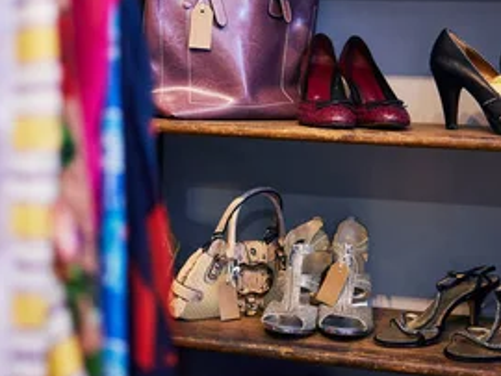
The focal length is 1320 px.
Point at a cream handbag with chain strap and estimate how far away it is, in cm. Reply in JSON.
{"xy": [231, 267], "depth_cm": 188.3}
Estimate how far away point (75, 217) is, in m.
1.139
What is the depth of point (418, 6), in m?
2.014
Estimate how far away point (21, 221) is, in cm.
106.4
